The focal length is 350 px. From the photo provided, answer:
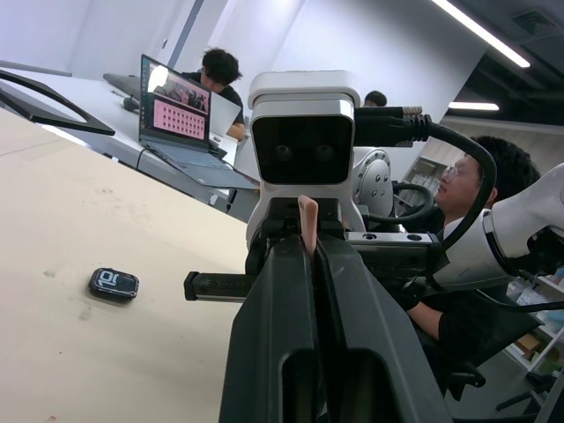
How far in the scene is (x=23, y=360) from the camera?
8.54 inches

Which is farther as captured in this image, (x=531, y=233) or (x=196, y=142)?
(x=196, y=142)

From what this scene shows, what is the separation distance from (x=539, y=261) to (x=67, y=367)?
1.096 feet

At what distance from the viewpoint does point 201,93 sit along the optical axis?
1107 mm

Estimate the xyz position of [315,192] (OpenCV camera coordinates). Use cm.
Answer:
(1.8, -1.0, 17.4)

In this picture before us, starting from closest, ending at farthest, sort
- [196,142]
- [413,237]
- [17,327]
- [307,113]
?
[307,113]
[413,237]
[17,327]
[196,142]

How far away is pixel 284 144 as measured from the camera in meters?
0.15

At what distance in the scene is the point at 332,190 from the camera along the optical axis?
0.566 ft

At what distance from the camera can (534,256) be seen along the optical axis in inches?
9.69

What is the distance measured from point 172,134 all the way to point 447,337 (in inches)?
36.71

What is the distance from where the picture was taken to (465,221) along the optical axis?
214mm

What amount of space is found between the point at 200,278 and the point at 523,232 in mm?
231

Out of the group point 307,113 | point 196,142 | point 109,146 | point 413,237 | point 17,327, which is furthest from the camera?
point 196,142

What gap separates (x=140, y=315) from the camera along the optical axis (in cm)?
31.0

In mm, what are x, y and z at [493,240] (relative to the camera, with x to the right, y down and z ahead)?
(165, 22, 266)

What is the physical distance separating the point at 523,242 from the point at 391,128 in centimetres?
17.1

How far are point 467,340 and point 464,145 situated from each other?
2.906ft

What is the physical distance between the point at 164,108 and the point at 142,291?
0.76 meters

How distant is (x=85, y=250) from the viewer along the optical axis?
0.35 m

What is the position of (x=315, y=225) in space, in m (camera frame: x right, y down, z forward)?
(0.009, 0.003, 0.090)

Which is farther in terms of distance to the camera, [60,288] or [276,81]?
[60,288]

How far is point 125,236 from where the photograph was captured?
41.8cm

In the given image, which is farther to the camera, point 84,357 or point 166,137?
point 166,137
